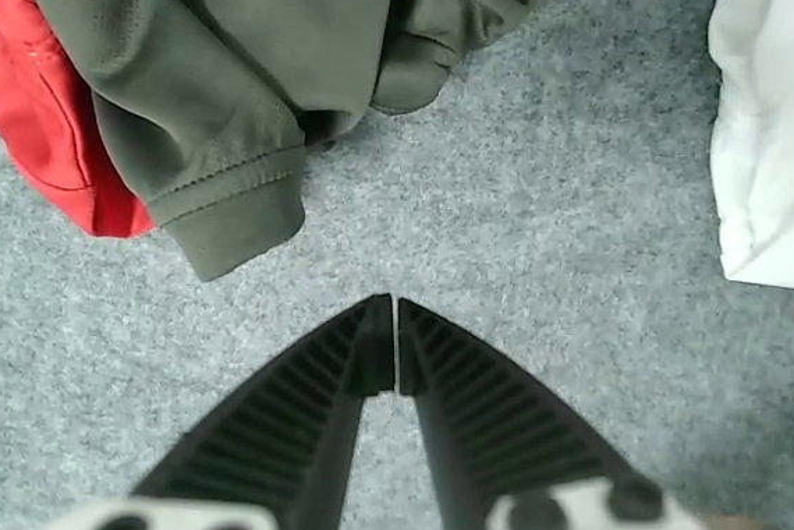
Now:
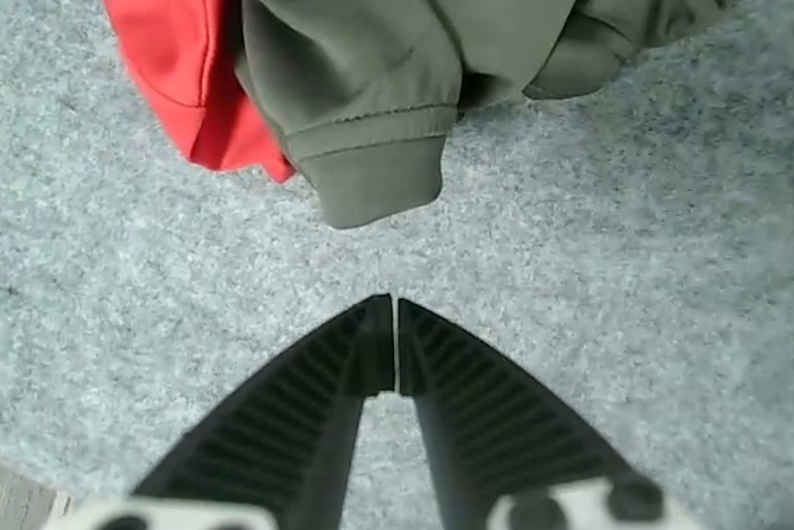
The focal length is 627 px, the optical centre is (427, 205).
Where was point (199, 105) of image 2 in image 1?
[86, 186]
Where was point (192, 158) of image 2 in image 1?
[97, 232]
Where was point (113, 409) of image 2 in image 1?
[91, 470]
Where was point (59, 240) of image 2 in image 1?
[6, 328]
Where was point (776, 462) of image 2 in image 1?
[692, 398]
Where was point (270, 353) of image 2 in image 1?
[218, 392]
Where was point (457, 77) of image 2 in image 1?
[290, 121]
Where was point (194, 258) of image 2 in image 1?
[129, 320]
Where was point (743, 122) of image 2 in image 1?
[590, 94]
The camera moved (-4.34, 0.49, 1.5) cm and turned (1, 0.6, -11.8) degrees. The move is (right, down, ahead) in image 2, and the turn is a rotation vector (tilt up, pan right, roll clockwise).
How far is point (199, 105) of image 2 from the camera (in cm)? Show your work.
Same point in image 1: (86, 186)
Lens distortion: small
Corrected for the turn = (86, 186) rotated by (-1, -0.6, 11.8) degrees = (88, 126)
Shift in x = 88 - 199 = -111 px
Pixels from centre = 88 - 427 = -339 px
Depth = (focal length · move right - pixels from centre · move ahead) / shift = (627 · (-4.34) - (-339) · 1.5) / (-111) = (-2721.18 - (-508.5)) / (-111) = -2212.68 / (-111) = 19.9 cm
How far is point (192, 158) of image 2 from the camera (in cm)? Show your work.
Same point in image 1: (97, 232)
Lens distortion: small
Corrected for the turn = (97, 232) rotated by (-1, -0.6, 11.8) degrees = (89, 174)
Shift in x = 89 - 192 = -103 px
Pixels from centre = 89 - 427 = -338 px
Depth = (focal length · move right - pixels from centre · move ahead) / shift = (627 · (-4.34) - (-338) · 1.5) / (-103) = (-2721.18 - (-507)) / (-103) = -2214.18 / (-103) = 21.5 cm
